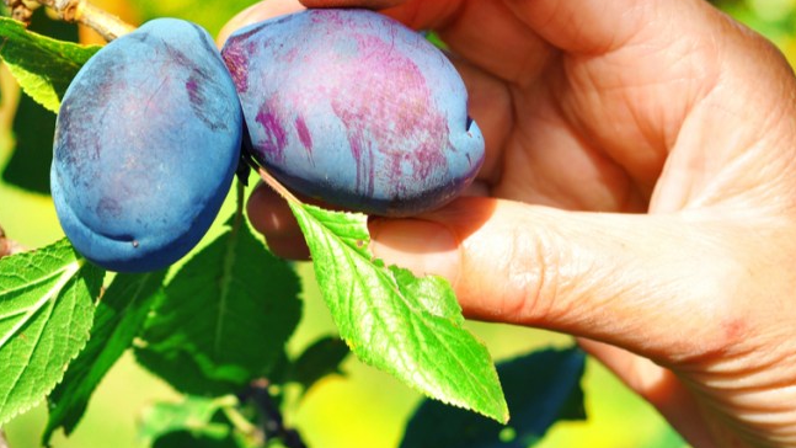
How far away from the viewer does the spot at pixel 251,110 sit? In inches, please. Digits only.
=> 11.2
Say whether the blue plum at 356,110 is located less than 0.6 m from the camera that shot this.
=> Yes
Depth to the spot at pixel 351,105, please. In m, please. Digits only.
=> 0.280
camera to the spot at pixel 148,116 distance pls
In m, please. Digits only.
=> 0.264
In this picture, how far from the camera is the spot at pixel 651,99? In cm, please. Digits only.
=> 38.2
